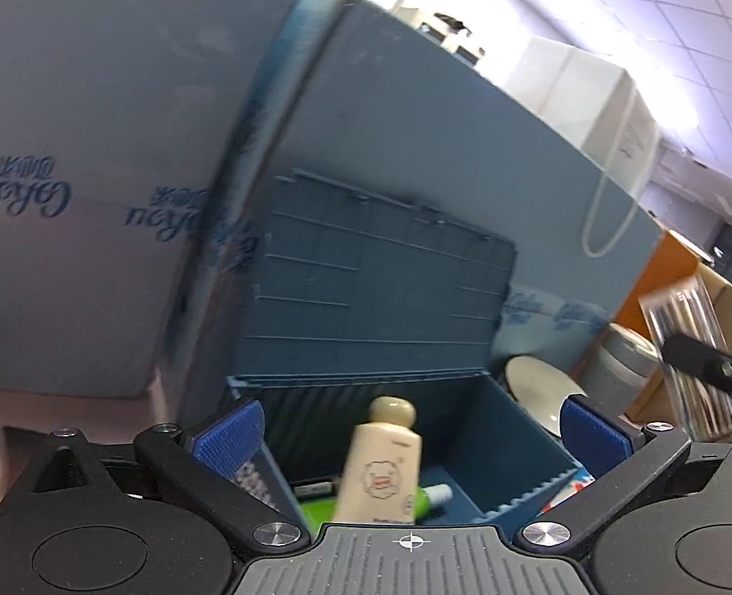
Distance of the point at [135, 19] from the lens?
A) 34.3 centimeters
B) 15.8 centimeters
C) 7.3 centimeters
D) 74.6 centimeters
B
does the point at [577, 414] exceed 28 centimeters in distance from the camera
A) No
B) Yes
A
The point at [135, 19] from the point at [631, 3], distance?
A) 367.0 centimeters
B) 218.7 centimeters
A
